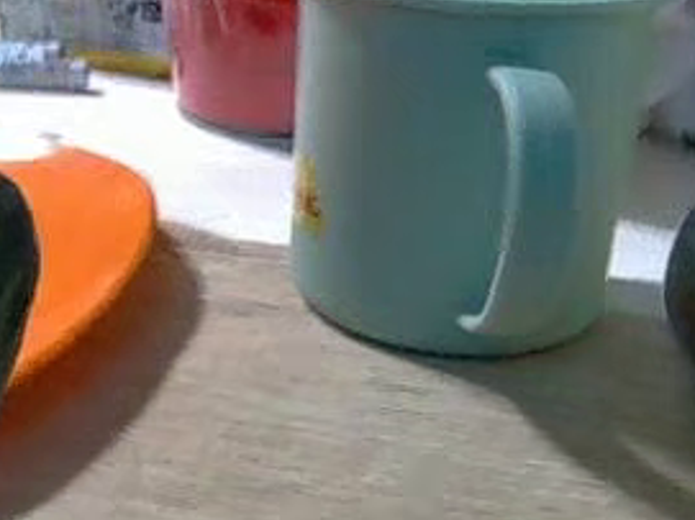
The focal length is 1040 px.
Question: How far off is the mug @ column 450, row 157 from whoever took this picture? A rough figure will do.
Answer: 21cm

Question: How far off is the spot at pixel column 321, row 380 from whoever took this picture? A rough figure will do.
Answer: 22cm

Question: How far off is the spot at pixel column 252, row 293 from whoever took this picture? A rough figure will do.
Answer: 26cm

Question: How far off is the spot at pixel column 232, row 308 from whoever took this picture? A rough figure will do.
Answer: 25cm

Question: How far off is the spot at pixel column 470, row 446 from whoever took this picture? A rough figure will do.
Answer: 20cm

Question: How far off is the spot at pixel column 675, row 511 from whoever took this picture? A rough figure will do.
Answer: 19cm

